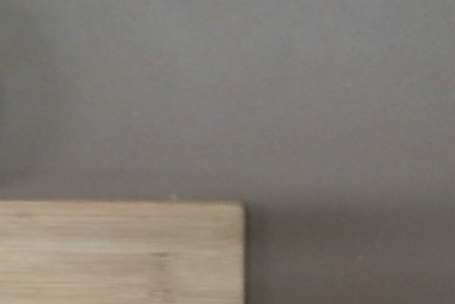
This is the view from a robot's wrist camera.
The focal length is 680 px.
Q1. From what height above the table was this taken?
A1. ~18.3 inches.

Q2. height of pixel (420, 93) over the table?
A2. ~0.0 inches.

